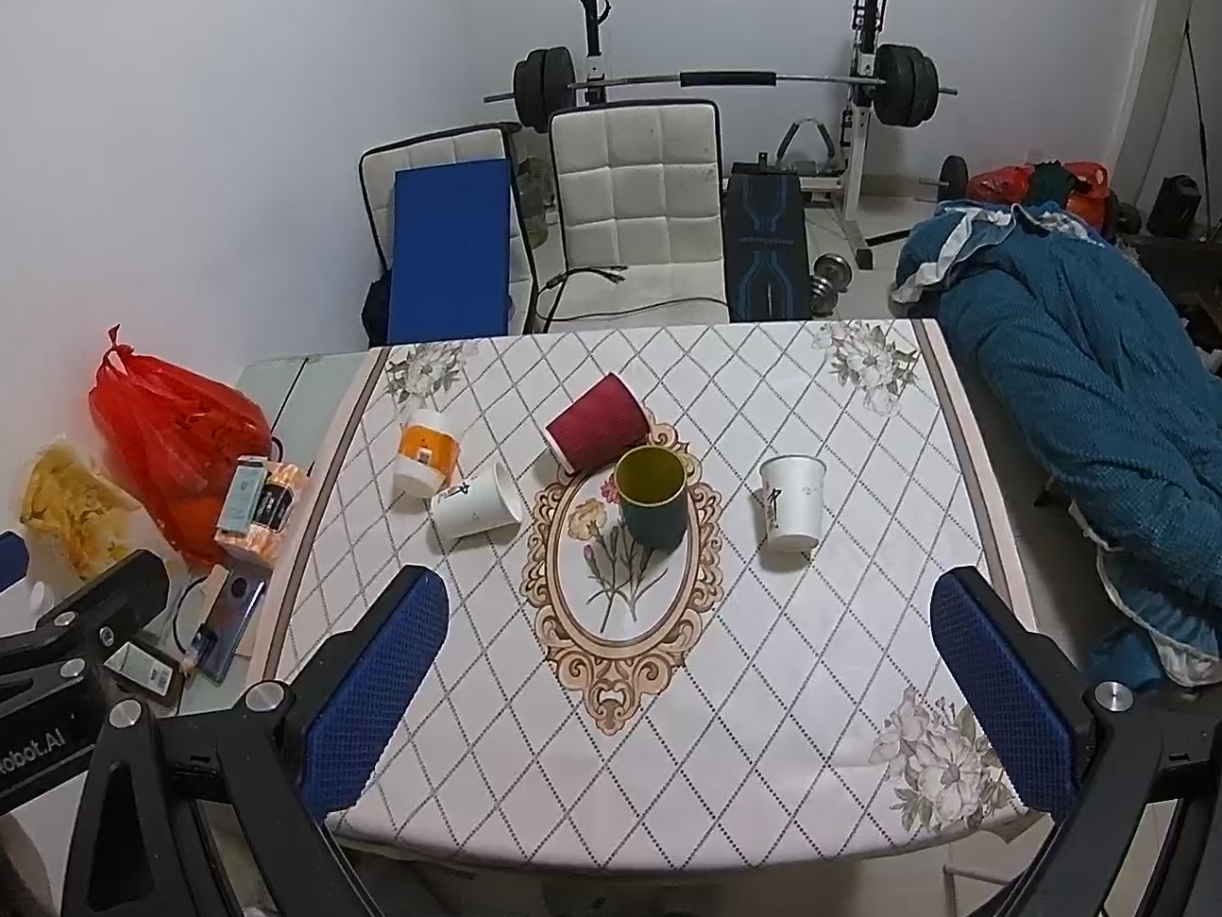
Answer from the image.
Does the white paper cup seen at <789, 480> stretch wider than 14 centimetres? Yes or no? No.
Guess the length of the white paper cup seen at <789, 480>. Answer in centimeters. Spell it out. Ten centimetres.
Distance of the red bag seen at <212, 420> from the lens? Answer in centimeters. Spell it out. Sixty-one centimetres.
Between the dark green cup seen at <648, 476> and the white paper cup seen at <789, 480>, how far is it? Answer in centimeters. Spell it out. Fifteen centimetres.
